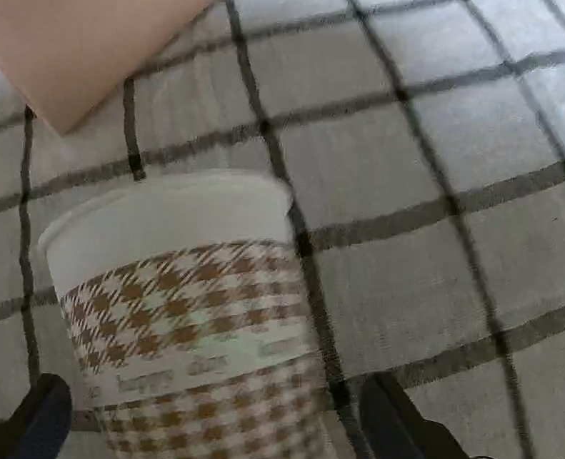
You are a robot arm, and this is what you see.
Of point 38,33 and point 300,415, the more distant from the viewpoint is point 38,33.
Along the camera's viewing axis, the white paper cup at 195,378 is 86 mm out.
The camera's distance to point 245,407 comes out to 89 mm.
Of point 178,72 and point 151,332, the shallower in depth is point 151,332.
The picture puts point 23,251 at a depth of 164 mm.
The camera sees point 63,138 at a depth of 183 mm.
